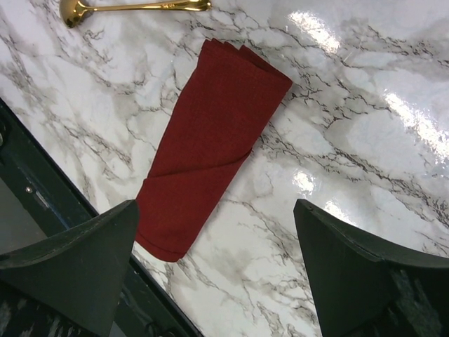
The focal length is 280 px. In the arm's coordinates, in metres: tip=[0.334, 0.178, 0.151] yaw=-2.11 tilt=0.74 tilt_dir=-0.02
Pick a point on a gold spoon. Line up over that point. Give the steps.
Gold spoon: pixel (72, 15)
Going straight down, the gripper lands at: (278, 158)
Offset right in the image ~ -0.245 m
Offset up in the image ~ 0.156 m
Image right, in the arm's axes = (cos(yaw), sin(yaw)) = (cos(-2.11), sin(-2.11)) = (-0.513, -0.858)
Image up, in the arm's axes = (-sin(yaw), cos(yaw)) = (0.858, -0.513)
Move = offset right * image right + offset up * image up = -0.245 * (-0.513, -0.858) + 0.156 * (0.858, -0.513) = (0.260, 0.130) m
New position = tip + move = (0.334, 0.178) + (0.260, 0.130) = (0.594, 0.308) m
Length of the move = sqrt(0.260**2 + 0.130**2) = 0.291 m
Lined up to begin with (within 0.02 m)? 0.291 >= 0.02, so no
